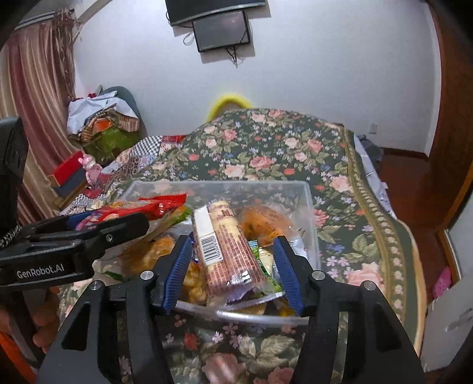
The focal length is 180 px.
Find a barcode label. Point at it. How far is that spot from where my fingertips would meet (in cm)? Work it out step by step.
Where the fingertips would meet: pixel (232, 246), depth ~ 12.9 cm
Barcode label: pixel (209, 244), depth ~ 15.0 cm
Forward = object depth - fingertip depth = 15.0 - 12.9 = 2.1 cm
Right of the fingertips ~ -1.9 cm
Down from the fingertips ~ 0.4 cm
Total distance = sqrt(forward**2 + right**2 + down**2) = sqrt(2.1**2 + (-1.9)**2 + 0.4**2) = 2.9 cm
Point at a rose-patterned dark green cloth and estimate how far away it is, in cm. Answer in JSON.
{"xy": [248, 144], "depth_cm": 52.5}
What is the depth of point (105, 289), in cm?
6.3
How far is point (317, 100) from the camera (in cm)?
119.6
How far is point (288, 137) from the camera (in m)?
0.52
